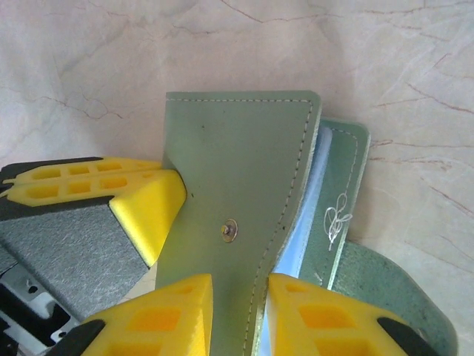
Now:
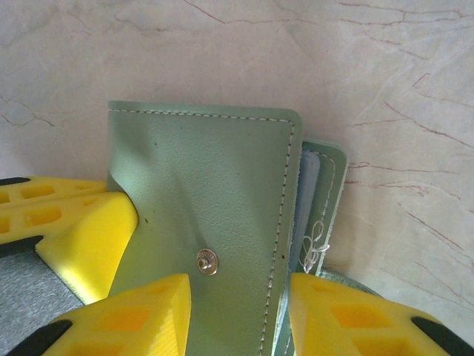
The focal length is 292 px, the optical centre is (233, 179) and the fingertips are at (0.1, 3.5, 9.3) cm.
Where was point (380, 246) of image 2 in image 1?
[404, 219]
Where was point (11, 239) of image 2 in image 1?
[92, 196]
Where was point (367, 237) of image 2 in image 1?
[391, 210]
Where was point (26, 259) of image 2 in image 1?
[102, 211]
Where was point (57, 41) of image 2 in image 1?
[127, 48]
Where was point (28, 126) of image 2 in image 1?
[103, 119]
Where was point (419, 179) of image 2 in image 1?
[442, 154]
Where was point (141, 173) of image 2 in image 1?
[189, 152]
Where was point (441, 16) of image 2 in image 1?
[460, 0]
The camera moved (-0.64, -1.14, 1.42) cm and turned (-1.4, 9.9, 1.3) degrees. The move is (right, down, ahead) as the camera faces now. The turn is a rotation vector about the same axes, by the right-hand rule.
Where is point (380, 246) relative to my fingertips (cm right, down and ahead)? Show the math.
Same point in image 1: (404, 219)
Lens distortion: small
Corrected for the turn = (404, 219) rotated by (1.4, -9.9, -1.3) degrees = (342, 206)
Disparity in y = 206 - 246 = -40 px
Pixels from centre = 206 - 179 = 27 px
Depth = (focal length * move down - pixels from centre * move ahead) / disparity = (292 * (-1.14) - 27 * 1.42) / (-40) = (-332.88 - 38.34) / (-40) = -371.22 / (-40) = 9.3 cm
Right of the camera = (x - centre x) * depth / focal length = (380 - 233) * 9.3 / 292 = 4.7 cm
Down from the camera = (y - centre y) * depth / focal length = (246 - 179) * 9.3 / 292 = 2.1 cm
Offset = (right, down, depth) - fingertips = (4.7, 2.1, 9.3) - (0.1, 3.5, 9.3) = (4.6, -1.4, 0.0) cm
Between the fingers? maybe
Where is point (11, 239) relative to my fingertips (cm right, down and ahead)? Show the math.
Same point in image 1: (92, 196)
Lens distortion: small
Corrected for the turn = (92, 196) rotated by (1.4, -9.9, -1.3) degrees = (24, 194)
Disparity in y = 194 - 239 = -45 px
Pixels from centre = 194 - 179 = 15 px
Depth = (focal length * move down - pixels from centre * move ahead) / disparity = (292 * (-1.14) - 15 * 1.42) / (-45) = (-332.88 - 21.3) / (-45) = -354.18 / (-45) = 7.9 cm
Right of the camera = (x - centre x) * depth / focal length = (11 - 233) * 7.9 / 292 = -6.0 cm
Down from the camera = (y - centre y) * depth / focal length = (239 - 179) * 7.9 / 292 = 1.6 cm
Offset = (right, down, depth) - fingertips = (-6.0, 1.6, 7.9) - (0.1, 3.5, 9.3) = (-6.1, -1.9, -1.4) cm
Between the fingers? no
